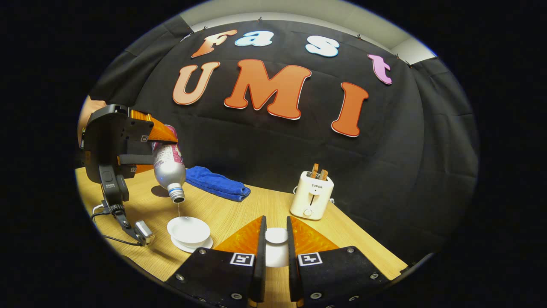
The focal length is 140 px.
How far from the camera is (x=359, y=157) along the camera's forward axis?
56.8 centimetres

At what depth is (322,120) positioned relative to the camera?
564mm

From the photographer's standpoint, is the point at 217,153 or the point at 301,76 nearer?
the point at 301,76

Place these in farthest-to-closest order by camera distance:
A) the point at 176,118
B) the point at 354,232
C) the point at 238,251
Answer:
the point at 176,118, the point at 354,232, the point at 238,251

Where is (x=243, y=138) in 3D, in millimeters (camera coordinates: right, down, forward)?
(-143, -100, 625)

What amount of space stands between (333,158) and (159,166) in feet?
2.090

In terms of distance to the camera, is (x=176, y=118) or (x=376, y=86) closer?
(x=376, y=86)

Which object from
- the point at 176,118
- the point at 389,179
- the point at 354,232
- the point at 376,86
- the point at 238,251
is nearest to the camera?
the point at 238,251

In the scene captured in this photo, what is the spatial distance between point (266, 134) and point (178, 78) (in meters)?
0.684

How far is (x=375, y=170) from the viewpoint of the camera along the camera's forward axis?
21.90 inches

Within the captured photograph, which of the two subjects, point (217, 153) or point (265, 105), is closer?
point (265, 105)

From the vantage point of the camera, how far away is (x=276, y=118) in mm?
589

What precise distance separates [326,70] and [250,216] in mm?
776

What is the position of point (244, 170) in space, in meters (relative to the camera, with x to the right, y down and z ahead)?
(-0.149, 0.077, 0.664)

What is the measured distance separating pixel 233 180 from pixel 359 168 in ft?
2.100

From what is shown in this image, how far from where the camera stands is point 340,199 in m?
0.626

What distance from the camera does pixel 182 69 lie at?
51.7 centimetres

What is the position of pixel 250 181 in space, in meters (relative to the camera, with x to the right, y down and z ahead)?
(-0.120, 0.140, 0.676)

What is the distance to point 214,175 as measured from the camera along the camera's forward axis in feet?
2.024

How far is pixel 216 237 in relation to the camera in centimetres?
25.5

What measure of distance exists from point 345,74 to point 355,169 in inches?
21.41

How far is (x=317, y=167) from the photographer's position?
19.82 inches

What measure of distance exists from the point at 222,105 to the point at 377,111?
0.771 metres
